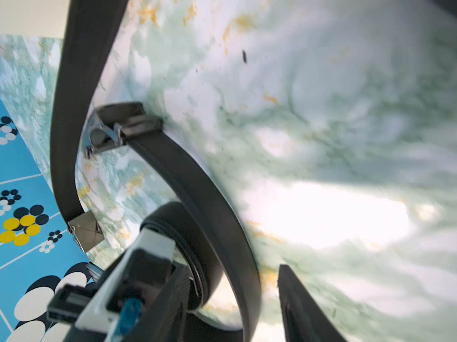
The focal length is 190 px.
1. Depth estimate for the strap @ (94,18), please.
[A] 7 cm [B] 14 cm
B
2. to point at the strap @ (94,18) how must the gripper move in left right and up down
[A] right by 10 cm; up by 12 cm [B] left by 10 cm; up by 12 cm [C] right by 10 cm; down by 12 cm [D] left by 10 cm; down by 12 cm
B
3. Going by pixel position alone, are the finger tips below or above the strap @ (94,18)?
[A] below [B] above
A
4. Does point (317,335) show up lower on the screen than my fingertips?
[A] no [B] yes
B
